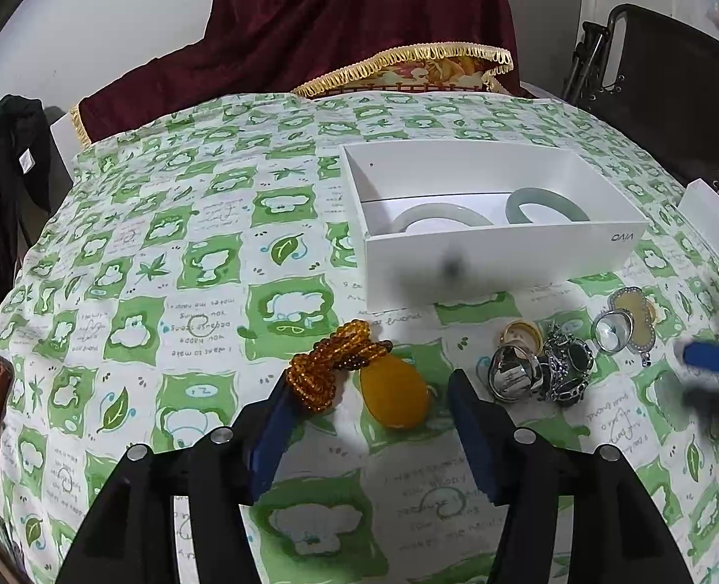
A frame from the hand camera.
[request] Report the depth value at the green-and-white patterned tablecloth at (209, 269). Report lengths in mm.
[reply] From where the picture was taken, the green-and-white patterned tablecloth at (209, 269) is about 166 mm away.
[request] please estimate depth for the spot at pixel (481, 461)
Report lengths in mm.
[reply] The distance from the camera to the spot at pixel (481, 461) is 69 mm.
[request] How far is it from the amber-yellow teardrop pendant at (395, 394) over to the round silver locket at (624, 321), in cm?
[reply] The amber-yellow teardrop pendant at (395, 394) and the round silver locket at (624, 321) are 14.0 cm apart.
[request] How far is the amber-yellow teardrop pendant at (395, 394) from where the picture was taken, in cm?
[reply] In this image, the depth of the amber-yellow teardrop pendant at (395, 394) is roughly 11.0 cm.
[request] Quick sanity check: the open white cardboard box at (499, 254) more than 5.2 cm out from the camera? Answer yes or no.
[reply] yes
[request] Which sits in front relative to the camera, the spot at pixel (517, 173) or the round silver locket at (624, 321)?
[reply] Of the spot at pixel (517, 173) and the round silver locket at (624, 321), the lower depth value goes to the round silver locket at (624, 321).
